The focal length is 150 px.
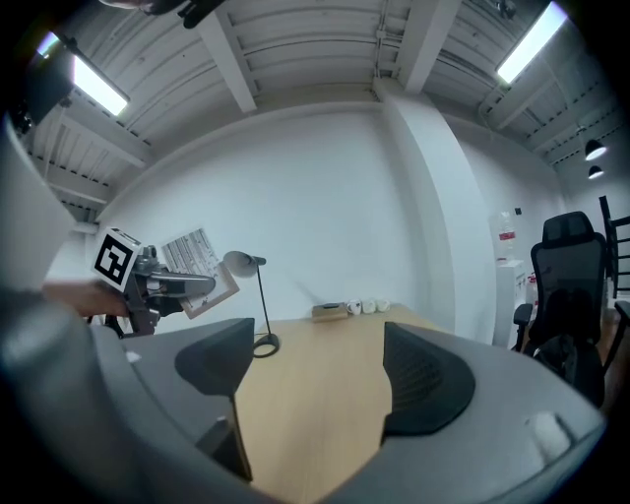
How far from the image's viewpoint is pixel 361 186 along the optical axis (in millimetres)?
1068

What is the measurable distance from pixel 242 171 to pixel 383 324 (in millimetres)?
1529

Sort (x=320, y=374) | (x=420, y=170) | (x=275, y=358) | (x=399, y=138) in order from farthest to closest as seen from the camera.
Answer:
1. (x=399, y=138)
2. (x=420, y=170)
3. (x=275, y=358)
4. (x=320, y=374)

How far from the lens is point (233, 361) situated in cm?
6.1

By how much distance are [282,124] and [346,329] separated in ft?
5.734

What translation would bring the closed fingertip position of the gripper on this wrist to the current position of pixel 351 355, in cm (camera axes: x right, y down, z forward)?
(14.4, 35.2, 39.2)

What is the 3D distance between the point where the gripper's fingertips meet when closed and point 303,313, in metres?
1.003

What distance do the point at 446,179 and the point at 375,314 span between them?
1.059 meters

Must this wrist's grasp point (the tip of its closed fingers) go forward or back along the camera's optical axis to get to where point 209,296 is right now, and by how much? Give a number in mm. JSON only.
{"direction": "forward", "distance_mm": 114}

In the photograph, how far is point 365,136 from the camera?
1100 mm

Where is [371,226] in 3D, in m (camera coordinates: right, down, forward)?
(0.403, -0.176, 1.043)

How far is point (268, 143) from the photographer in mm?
1141

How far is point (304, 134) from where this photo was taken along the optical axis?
3.702ft

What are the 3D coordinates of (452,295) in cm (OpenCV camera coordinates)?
(89.9, 29.7, 76.1)

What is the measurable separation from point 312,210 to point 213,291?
3.075 ft

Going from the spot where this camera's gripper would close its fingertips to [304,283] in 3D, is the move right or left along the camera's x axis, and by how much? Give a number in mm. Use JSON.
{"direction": "left", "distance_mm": 75}

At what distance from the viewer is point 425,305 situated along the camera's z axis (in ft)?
3.195

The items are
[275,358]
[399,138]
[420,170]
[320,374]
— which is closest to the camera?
[320,374]

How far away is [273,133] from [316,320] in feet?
5.270

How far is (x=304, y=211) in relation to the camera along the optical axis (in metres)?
1.076

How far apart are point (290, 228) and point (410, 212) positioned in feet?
3.074

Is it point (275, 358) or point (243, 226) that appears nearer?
point (275, 358)

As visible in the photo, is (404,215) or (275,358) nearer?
(275,358)

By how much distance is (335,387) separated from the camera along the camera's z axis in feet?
1.135

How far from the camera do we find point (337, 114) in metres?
1.132

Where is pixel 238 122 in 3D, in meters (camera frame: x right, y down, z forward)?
(-0.750, -1.245, 1.081)

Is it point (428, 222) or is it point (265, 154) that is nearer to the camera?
point (428, 222)
